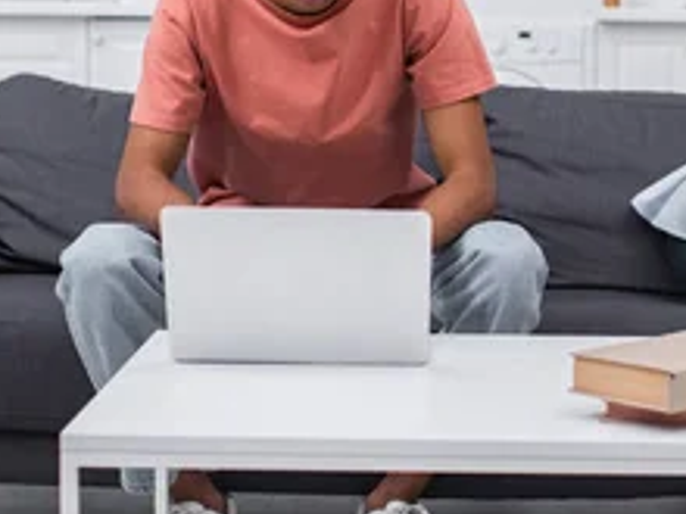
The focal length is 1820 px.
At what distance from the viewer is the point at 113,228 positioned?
2.30 meters

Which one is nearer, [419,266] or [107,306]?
[419,266]

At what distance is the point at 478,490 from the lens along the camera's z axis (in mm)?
2368

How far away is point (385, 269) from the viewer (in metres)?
1.71

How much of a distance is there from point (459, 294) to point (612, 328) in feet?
0.86

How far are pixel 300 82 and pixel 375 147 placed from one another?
0.12 meters

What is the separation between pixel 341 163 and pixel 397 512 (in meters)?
0.44

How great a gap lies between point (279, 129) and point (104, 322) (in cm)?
32

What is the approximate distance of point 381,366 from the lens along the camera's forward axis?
175cm

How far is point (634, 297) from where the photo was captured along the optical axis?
252cm

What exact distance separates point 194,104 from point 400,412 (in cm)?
81

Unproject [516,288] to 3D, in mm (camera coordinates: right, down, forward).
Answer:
(212, 38, 2222)

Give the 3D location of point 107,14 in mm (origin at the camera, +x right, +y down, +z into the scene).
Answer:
(-618, -640, 4806)

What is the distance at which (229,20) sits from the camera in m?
2.26

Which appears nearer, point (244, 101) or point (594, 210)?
point (244, 101)

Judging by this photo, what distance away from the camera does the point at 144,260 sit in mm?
2234

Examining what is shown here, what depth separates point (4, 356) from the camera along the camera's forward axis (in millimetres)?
2340

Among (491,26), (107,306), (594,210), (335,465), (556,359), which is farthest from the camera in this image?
(491,26)

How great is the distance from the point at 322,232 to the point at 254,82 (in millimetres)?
617

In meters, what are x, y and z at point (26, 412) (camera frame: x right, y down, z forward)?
(-0.40, 0.20, 2.34)

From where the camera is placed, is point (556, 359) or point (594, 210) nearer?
point (556, 359)

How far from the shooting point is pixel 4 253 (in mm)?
2683

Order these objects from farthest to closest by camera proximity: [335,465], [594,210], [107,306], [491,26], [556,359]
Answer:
[491,26] > [594,210] > [107,306] > [556,359] > [335,465]
